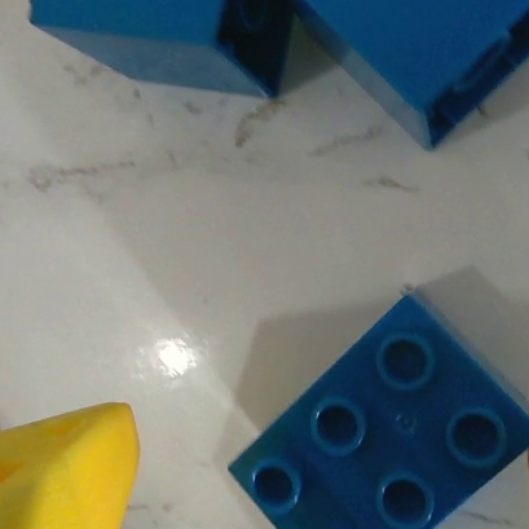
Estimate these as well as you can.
Where should a text box go to avoid covering the blue lego @ column 406, row 427, right or left? left
Hooking the blue lego @ column 406, row 427 and towing it leftward across the picture would take it which way, away from the centre or toward the centre? toward the centre
Suppose the right side of the image were blacked out. Would the blue brick @ column 430, row 10 be hidden? yes
